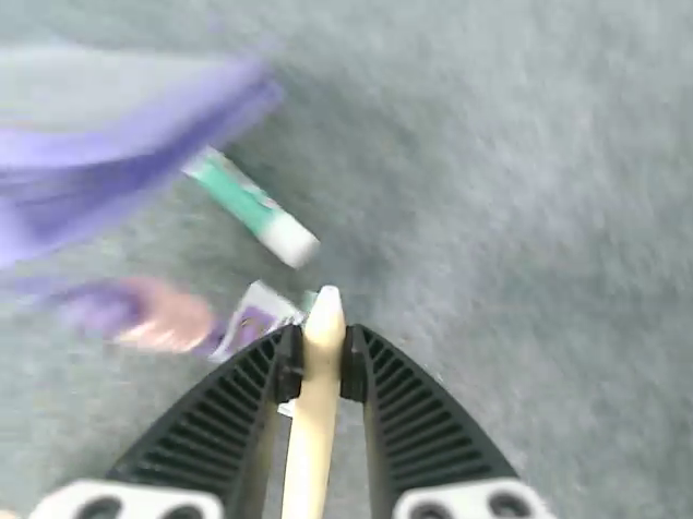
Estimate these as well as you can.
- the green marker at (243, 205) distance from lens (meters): 0.247
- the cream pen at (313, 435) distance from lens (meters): 0.130
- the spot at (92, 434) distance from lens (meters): 0.262
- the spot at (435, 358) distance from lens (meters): 0.239
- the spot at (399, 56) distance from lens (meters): 0.263
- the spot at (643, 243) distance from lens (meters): 0.231
